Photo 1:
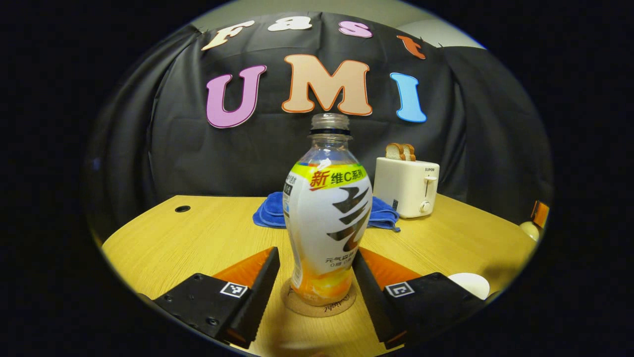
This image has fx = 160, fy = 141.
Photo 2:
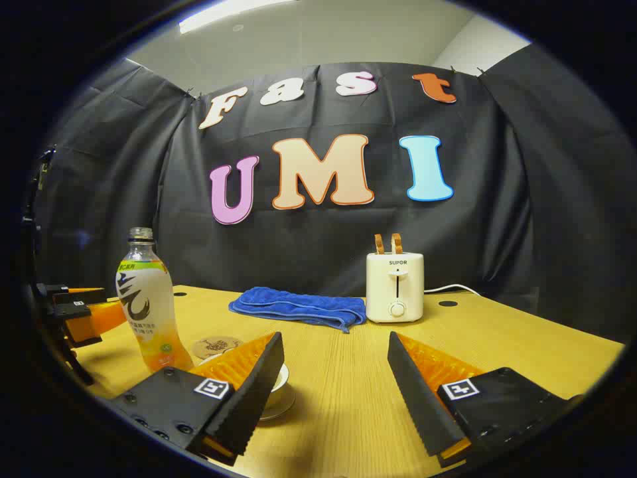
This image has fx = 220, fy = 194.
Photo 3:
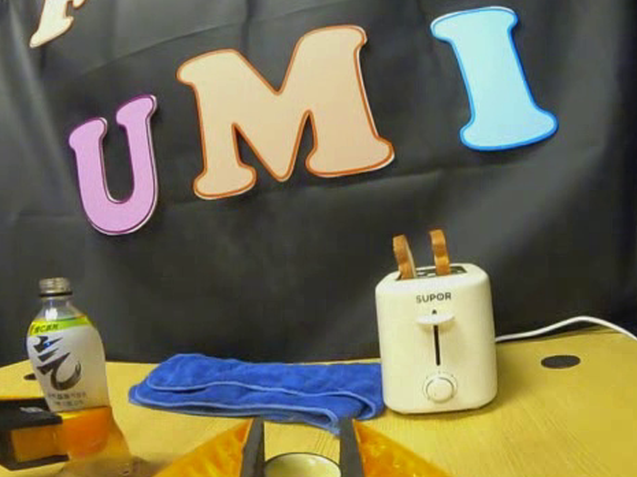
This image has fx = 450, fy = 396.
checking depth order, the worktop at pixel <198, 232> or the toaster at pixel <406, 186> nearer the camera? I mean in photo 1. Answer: Looks like the worktop.
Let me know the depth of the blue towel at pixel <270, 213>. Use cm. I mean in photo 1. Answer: The depth is 32.7 centimeters.
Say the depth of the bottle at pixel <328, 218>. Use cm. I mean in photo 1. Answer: Roughly 8.4 centimeters.
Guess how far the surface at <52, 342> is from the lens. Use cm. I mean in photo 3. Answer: I'd estimate 28.6 centimeters.
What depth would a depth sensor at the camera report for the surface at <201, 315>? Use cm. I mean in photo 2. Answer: Close to 45.3 centimeters.
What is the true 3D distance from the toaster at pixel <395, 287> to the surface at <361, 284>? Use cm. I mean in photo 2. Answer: roughly 33.9 centimeters
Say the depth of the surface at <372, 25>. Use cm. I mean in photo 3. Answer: About 77.1 centimeters from the camera.
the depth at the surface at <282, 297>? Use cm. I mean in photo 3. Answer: Roughly 79.9 centimeters from the viewpoint.
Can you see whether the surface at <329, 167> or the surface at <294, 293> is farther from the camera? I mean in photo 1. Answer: It's the surface at <294, 293>.
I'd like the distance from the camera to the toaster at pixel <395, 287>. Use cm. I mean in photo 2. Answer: It's roughly 38.8 centimeters from the lens.
